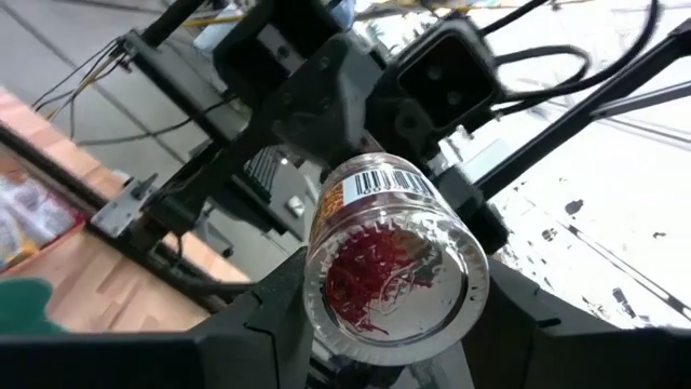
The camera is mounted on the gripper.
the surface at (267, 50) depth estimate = 17.5cm.
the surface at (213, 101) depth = 111.9cm.
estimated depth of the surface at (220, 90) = 121.1cm.
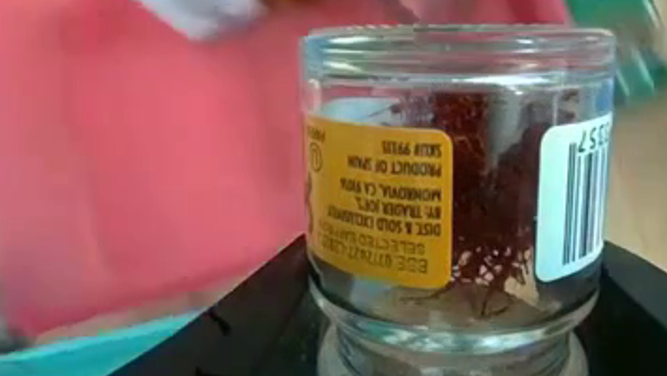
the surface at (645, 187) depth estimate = 27.7cm.
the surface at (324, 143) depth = 7.6cm.
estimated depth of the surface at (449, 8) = 29.3cm.
